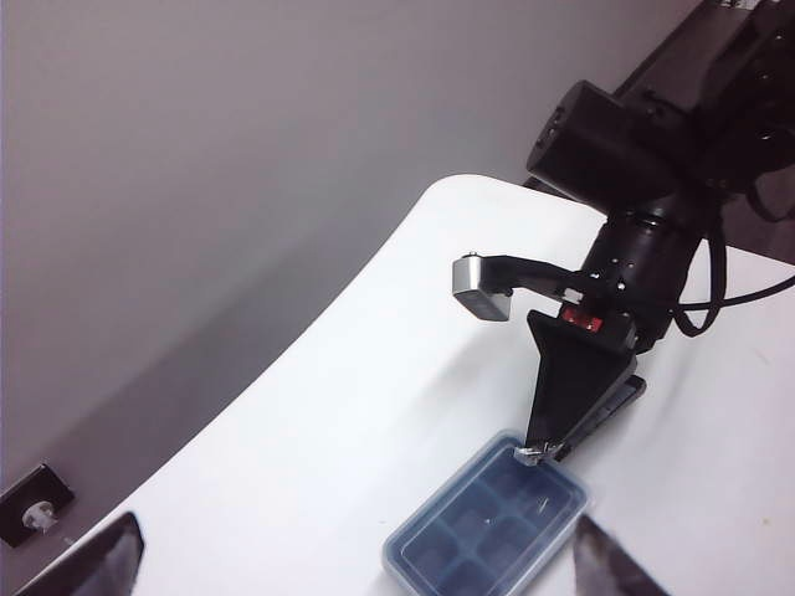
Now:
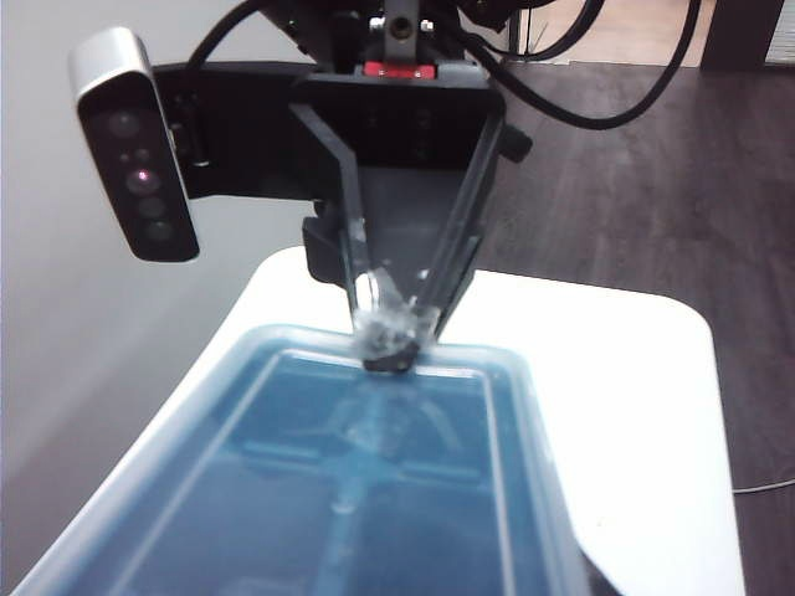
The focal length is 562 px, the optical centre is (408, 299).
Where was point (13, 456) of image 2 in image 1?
[179, 323]
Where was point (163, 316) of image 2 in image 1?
[319, 222]
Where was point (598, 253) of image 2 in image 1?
[777, 235]
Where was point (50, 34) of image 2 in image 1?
out of view
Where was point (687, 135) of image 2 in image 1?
out of view
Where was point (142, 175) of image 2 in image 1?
moved
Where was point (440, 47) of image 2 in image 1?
moved
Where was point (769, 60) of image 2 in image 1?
out of view
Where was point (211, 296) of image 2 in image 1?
[363, 211]
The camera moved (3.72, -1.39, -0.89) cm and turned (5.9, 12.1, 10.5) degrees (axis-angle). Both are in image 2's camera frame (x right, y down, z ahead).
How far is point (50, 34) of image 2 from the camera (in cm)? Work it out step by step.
Match in image 1: out of view, so can't triangulate
Depth ≈ 64.9 cm
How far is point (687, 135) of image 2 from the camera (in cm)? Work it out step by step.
Match in image 1: out of view, so can't triangulate
Depth ≈ 214.5 cm
